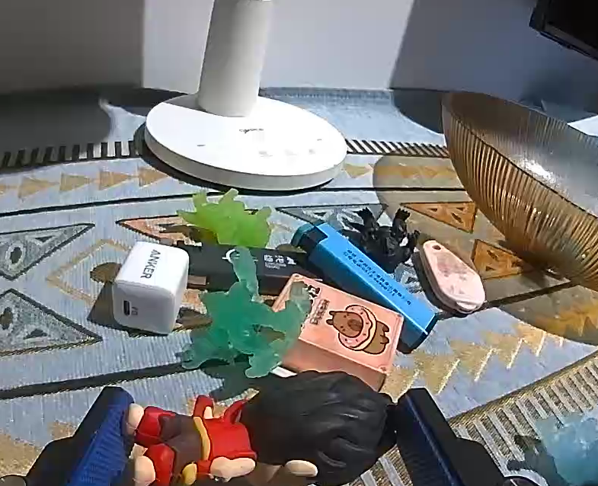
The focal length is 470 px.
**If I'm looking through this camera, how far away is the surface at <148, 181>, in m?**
About 0.289 meters.

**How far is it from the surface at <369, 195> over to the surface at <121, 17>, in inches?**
Close to 10.1 inches.

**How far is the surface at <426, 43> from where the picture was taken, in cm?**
The surface at <426, 43> sits about 48.6 centimeters away.

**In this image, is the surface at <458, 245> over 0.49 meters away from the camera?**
no

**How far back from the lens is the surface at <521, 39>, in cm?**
I'd estimate 53.3 centimeters.

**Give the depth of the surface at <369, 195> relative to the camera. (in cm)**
The depth is 33.8 centimeters.

